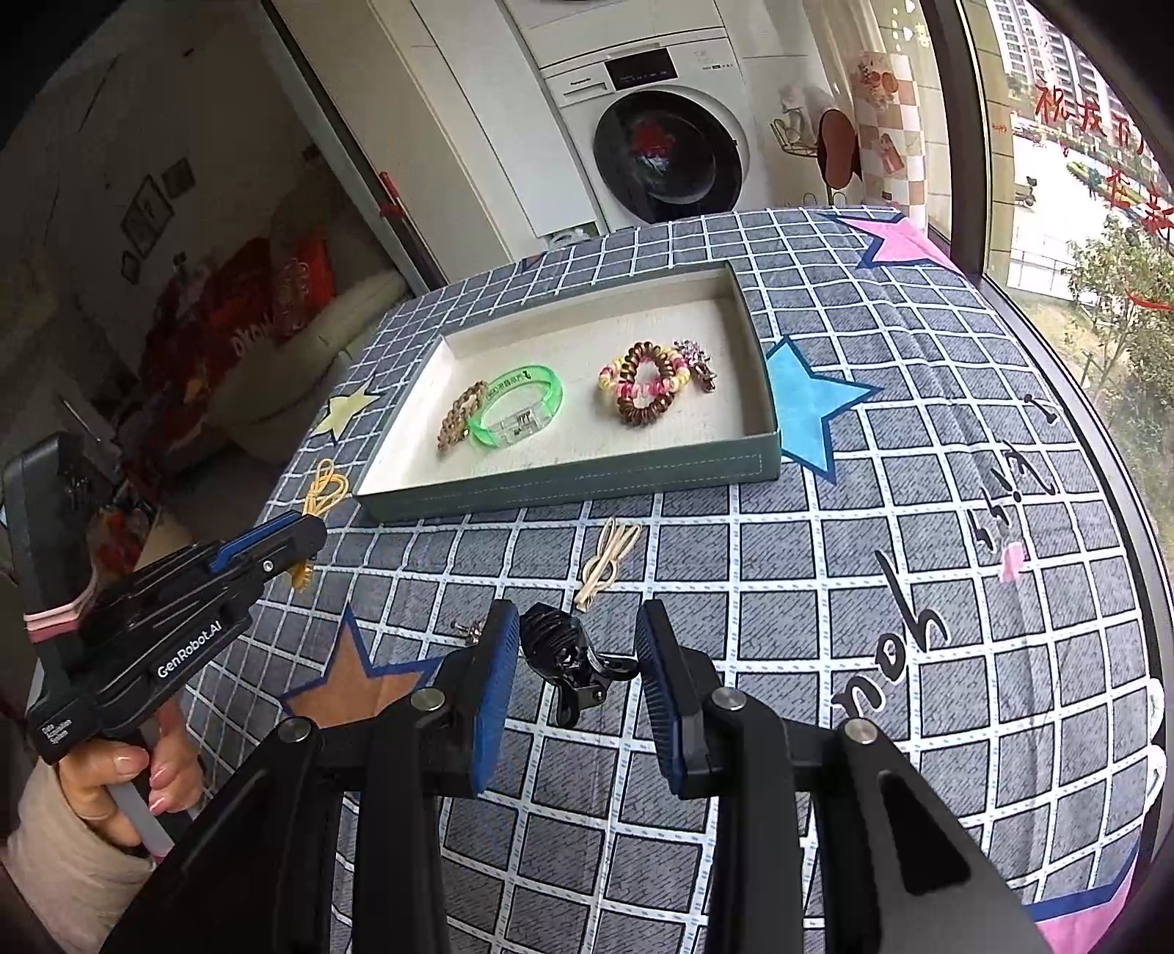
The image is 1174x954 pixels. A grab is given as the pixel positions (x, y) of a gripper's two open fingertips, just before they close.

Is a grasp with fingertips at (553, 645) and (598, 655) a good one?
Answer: No

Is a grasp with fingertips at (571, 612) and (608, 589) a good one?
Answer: No

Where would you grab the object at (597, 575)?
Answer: [[555, 580], [634, 596]]

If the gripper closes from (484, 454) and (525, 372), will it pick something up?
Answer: Yes

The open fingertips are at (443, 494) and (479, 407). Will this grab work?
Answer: No

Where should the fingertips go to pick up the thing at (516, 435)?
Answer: [[441, 414], [517, 407]]

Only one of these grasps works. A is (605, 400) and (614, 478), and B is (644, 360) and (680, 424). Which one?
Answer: B

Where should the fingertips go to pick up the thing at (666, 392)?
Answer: [[597, 404], [718, 361]]

